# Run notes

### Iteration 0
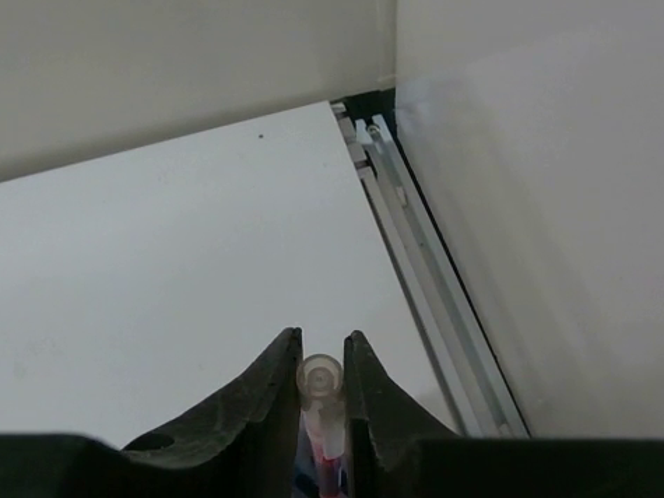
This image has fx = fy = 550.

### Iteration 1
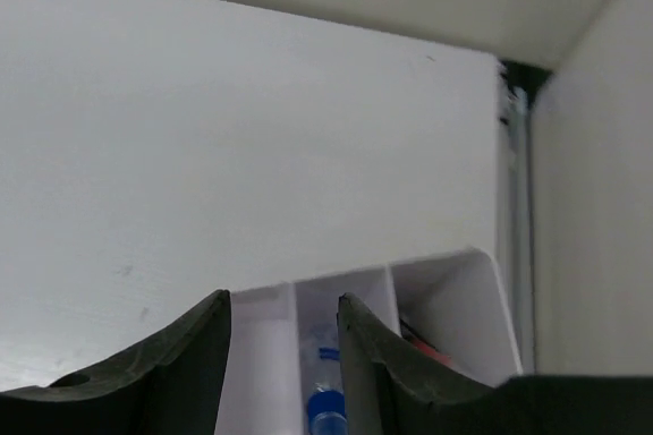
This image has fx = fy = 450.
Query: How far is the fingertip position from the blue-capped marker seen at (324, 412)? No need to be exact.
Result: roughly 0.10 m
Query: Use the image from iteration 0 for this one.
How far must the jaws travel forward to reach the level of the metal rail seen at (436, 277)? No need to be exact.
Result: roughly 0.21 m
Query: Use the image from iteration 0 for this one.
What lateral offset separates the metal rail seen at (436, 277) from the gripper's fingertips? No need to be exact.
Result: 0.08 m to the right
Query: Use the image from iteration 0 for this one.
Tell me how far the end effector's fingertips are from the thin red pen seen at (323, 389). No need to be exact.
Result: roughly 0.03 m
